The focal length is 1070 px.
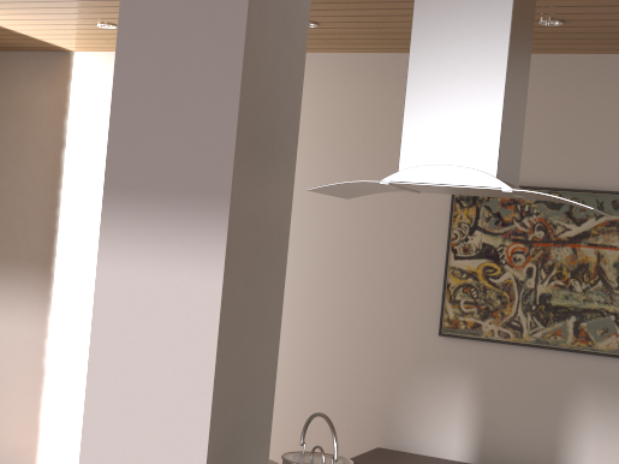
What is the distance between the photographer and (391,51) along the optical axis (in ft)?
18.7

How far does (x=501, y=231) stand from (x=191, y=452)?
3.02 metres

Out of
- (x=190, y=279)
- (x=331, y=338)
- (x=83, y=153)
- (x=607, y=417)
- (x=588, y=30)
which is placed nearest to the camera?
(x=190, y=279)

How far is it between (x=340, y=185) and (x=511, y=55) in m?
0.53

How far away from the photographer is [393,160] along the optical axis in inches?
225

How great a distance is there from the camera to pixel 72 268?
256 inches

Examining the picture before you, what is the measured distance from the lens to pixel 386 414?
5670 mm

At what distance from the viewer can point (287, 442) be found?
5880mm

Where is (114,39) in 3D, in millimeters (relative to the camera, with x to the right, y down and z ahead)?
(-1104, -1092, 6018)

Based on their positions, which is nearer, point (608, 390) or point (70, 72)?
point (608, 390)

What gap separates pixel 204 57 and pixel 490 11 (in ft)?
2.47

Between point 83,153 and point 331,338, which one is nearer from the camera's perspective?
point 331,338

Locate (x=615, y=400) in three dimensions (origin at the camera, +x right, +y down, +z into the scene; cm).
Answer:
(148, 82, 522)

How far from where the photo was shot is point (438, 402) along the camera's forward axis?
5.56m

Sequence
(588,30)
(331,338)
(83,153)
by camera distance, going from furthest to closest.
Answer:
(83,153) → (331,338) → (588,30)

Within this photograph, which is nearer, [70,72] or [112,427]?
[112,427]

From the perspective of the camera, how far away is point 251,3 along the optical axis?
2.82 metres

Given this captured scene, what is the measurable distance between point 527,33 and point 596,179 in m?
2.70

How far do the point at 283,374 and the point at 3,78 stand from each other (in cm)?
268

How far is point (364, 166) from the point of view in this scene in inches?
228

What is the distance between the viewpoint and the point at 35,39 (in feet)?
20.5

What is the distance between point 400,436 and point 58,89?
3.00 meters

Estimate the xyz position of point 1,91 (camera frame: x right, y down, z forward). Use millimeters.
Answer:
(-1973, -898, 6766)
